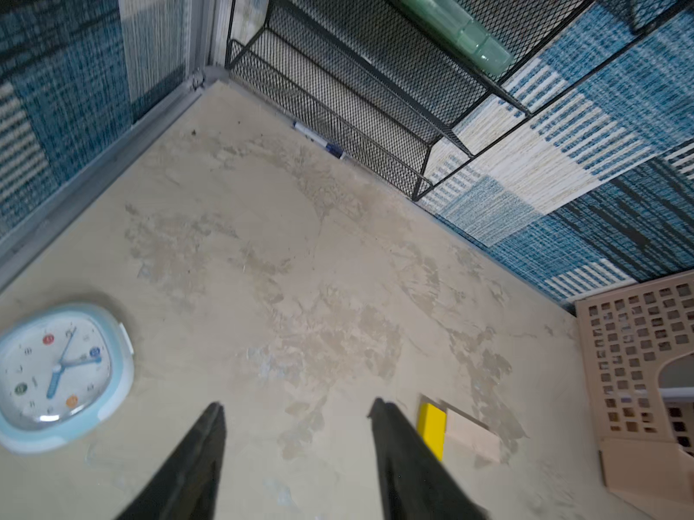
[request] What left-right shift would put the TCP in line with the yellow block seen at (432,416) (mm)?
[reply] right: 159 millimetres
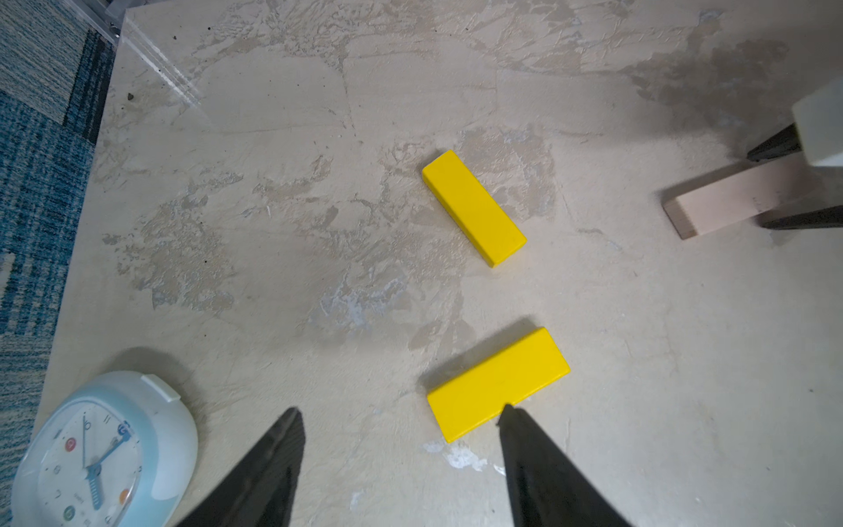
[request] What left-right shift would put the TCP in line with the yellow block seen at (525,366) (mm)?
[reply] right: 75 millimetres
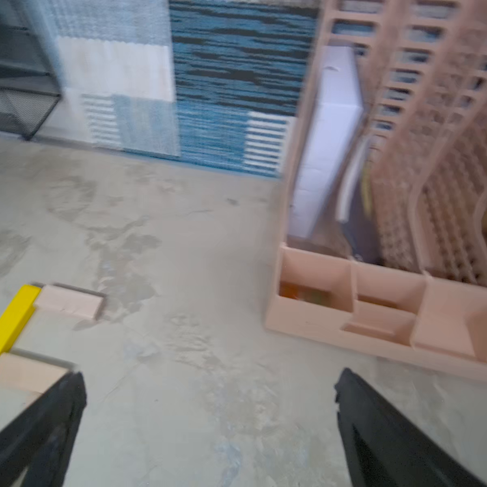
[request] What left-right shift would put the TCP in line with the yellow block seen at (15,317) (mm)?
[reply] left: 261 millimetres
